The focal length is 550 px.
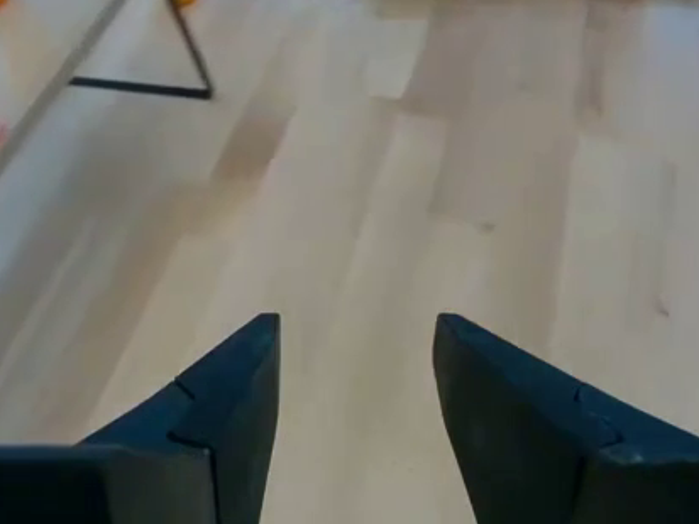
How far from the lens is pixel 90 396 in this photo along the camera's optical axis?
0.374 meters

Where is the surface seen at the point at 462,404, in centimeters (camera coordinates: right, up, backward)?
(1.8, -2.3, -9.1)

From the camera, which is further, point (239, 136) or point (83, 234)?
point (239, 136)

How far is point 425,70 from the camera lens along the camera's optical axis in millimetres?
501

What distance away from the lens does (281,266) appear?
41.2 centimetres

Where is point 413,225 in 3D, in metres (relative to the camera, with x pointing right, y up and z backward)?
(0.048, 0.028, -0.419)

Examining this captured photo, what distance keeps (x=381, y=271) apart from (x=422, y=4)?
0.308m

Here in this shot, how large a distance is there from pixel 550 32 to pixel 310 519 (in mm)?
456

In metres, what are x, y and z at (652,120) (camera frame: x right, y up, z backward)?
(0.238, 0.112, -0.447)

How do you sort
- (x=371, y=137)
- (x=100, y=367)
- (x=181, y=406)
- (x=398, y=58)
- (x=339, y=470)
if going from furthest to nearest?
(x=398, y=58) > (x=371, y=137) > (x=100, y=367) > (x=339, y=470) > (x=181, y=406)

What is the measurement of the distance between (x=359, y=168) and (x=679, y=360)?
258mm

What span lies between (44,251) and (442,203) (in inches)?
13.00

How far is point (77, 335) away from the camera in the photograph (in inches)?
15.73

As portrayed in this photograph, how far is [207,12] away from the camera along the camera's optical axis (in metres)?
0.583

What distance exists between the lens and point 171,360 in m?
0.382

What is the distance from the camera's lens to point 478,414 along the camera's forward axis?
0.084 m

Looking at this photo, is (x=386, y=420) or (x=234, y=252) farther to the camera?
(x=234, y=252)

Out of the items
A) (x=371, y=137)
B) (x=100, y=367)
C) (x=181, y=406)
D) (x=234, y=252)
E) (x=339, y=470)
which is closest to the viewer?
(x=181, y=406)

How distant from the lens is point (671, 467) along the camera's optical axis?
48mm

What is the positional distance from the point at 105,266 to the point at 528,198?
1.099 ft

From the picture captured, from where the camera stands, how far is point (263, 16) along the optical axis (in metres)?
0.569

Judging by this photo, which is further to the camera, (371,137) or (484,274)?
(371,137)

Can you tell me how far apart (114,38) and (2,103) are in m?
0.304
